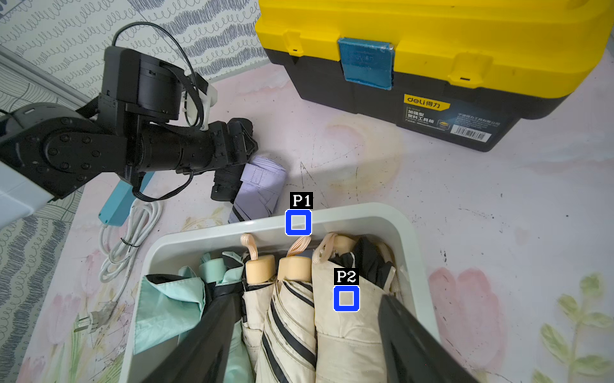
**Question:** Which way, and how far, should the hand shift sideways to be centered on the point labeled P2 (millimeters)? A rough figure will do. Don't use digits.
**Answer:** right by thirty-six millimetres

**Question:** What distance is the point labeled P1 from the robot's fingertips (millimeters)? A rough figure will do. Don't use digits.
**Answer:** one hundred eleven millimetres

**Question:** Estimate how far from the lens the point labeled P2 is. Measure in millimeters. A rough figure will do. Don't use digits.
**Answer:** one hundred eighty-seven millimetres

